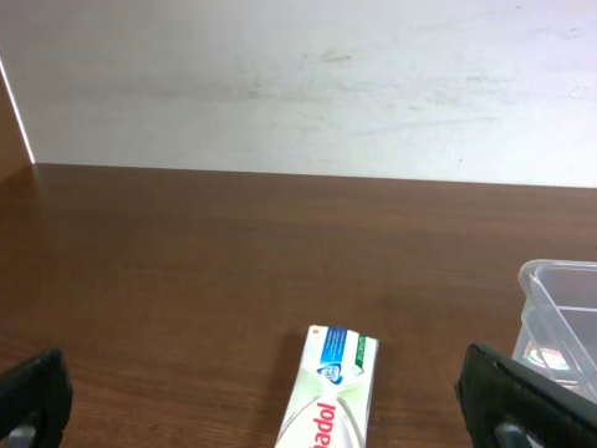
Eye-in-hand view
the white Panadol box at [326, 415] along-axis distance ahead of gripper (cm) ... 9.5
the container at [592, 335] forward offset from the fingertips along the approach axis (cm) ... 13.6
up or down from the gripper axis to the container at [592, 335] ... down
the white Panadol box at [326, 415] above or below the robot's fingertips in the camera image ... below
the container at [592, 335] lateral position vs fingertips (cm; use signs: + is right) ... +21.5
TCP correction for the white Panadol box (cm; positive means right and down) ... [+3.5, +13.5]
